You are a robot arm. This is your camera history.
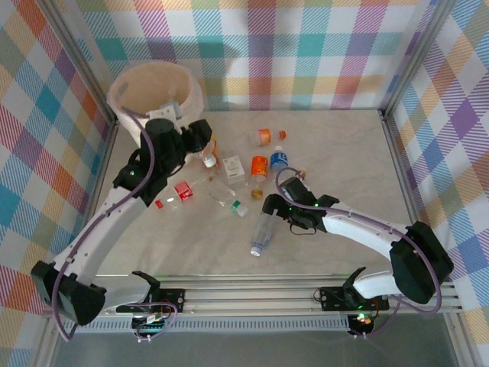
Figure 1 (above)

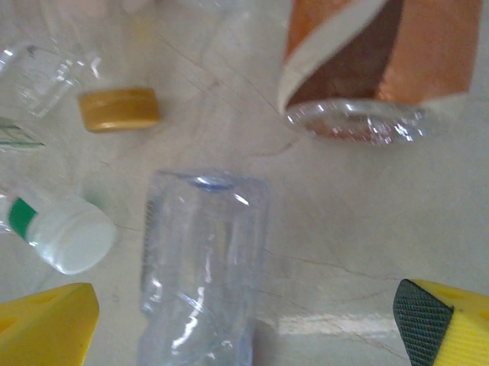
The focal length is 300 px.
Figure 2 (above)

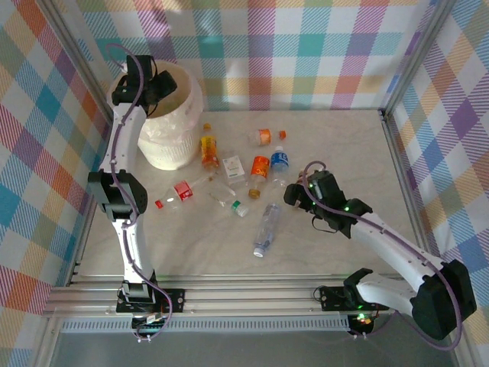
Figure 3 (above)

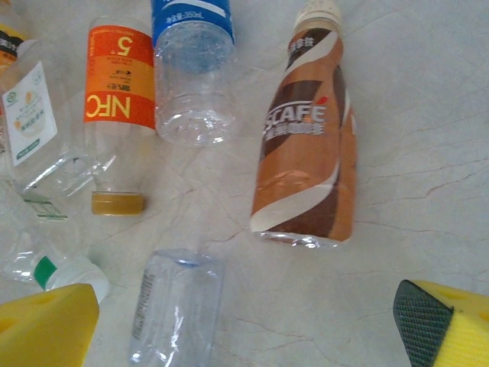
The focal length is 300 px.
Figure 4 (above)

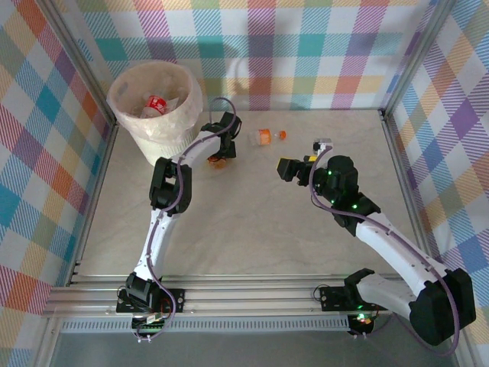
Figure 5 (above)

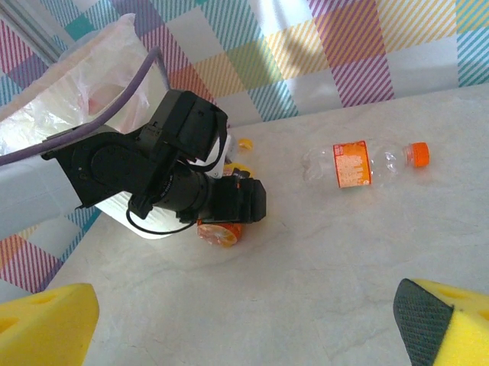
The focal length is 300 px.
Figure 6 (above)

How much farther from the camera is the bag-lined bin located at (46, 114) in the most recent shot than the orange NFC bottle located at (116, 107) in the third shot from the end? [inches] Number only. 4.6
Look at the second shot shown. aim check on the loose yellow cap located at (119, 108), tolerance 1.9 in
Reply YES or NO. NO.
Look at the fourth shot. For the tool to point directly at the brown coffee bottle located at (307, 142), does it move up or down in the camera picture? up
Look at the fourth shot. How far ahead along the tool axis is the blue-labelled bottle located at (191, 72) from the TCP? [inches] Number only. 6.8
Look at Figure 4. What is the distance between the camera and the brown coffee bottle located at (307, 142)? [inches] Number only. 6.3
